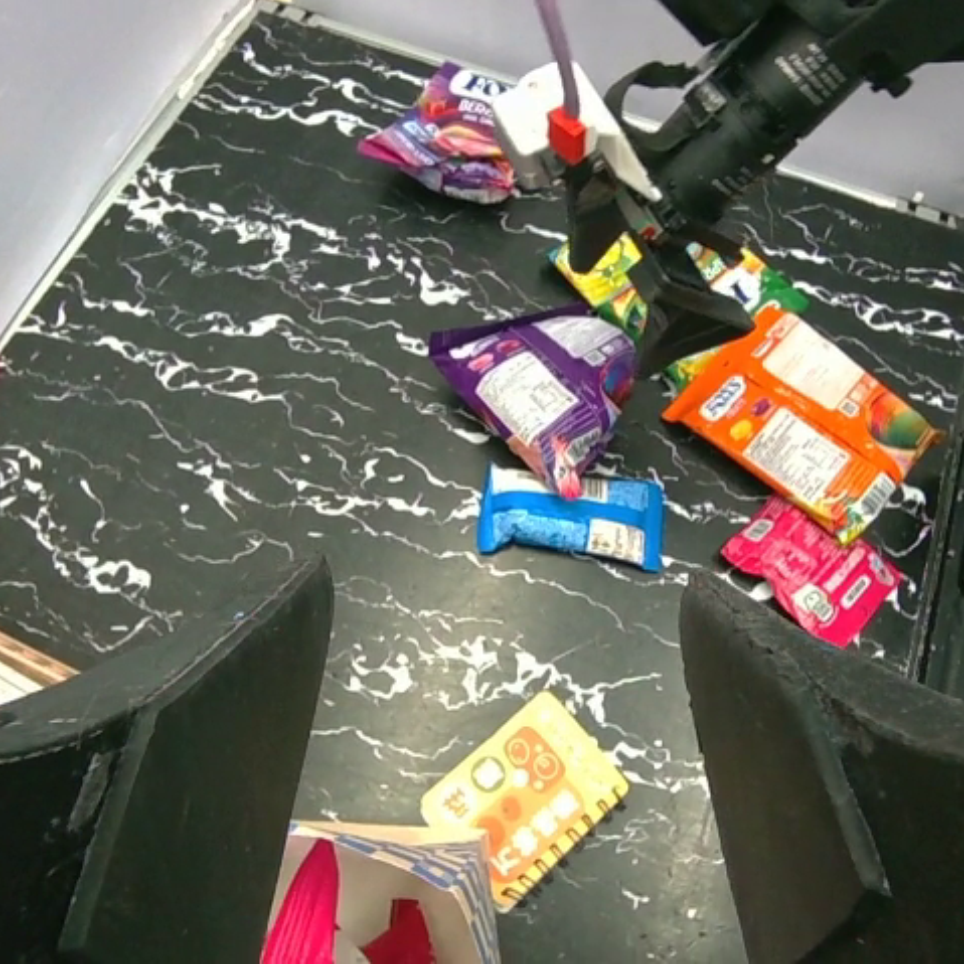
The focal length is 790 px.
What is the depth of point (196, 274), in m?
0.631
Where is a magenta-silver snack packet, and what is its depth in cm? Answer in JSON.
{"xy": [546, 379], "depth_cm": 53.7}
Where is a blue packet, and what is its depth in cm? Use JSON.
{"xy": [612, 520], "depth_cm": 54.4}
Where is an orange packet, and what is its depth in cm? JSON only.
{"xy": [781, 401], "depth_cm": 57.9}
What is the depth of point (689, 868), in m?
0.477
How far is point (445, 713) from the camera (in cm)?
50.7
